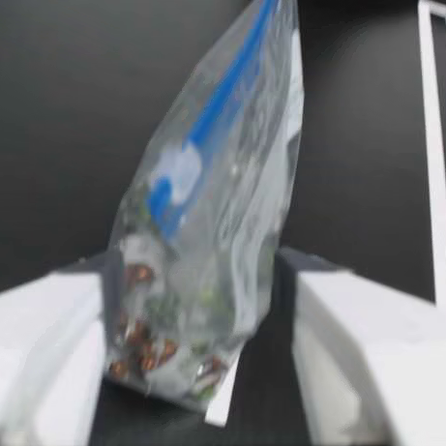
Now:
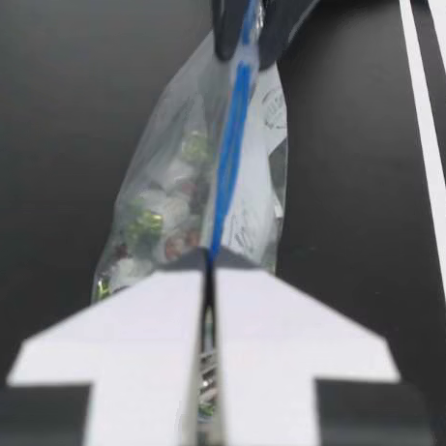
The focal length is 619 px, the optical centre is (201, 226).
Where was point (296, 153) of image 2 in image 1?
[305, 149]
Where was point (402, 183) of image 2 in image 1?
[405, 192]
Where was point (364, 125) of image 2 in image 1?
[373, 131]
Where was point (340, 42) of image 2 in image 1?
[358, 47]
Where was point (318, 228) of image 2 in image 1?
[320, 225]
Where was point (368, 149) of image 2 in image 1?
[374, 155]
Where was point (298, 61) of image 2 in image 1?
[315, 60]
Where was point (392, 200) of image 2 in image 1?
[393, 207]
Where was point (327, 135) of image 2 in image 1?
[337, 136]
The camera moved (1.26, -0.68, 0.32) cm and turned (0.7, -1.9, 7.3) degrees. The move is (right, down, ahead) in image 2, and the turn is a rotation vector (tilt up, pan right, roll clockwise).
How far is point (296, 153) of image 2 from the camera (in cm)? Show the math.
Same point in image 1: (305, 149)
Lens distortion: small
Corrected for the turn = (305, 149) rotated by (-0.7, 1.9, -7.3) degrees = (316, 142)
Disparity in x = 316 - 296 = 20 px
Pixels from centre = 316 - 201 = 115 px
Depth = (focal length × move right - pixels from centre × move ahead) / disparity = (619 × 1.26 - 115 × 0.32) / 20 = (779.94 - 36.8) / 20 = 743.14 / 20 = 37.2 cm
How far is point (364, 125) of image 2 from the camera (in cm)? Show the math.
Same point in image 1: (373, 131)
Lens distortion: small
Corrected for the turn = (373, 131) rotated by (-0.7, 1.9, -7.3) degrees = (382, 115)
Disparity in x = 382 - 364 = 18 px
Pixels from centre = 382 - 201 = 181 px
Depth = (focal length × move right - pixels from centre × move ahead) / disparity = (619 × 1.26 - 181 × 0.32) / 18 = (779.94 - 57.92) / 18 = 722.02 / 18 = 40.1 cm
